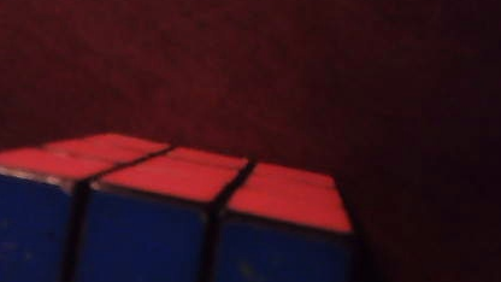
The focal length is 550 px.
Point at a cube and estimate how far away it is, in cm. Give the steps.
Position in the image: (282, 256)
Edge pixels: (216, 256), (347, 274)
Size in the image = √((347 - 216)² + (274 - 256)²) = 132 px
Physical size ≈ 1.7 cm
Depth = focal length · physical size / size in the image = 550 · 1.7 / 132 = 7.1 cm
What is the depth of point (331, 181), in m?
0.119
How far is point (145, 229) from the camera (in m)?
0.075
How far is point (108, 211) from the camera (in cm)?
7.6
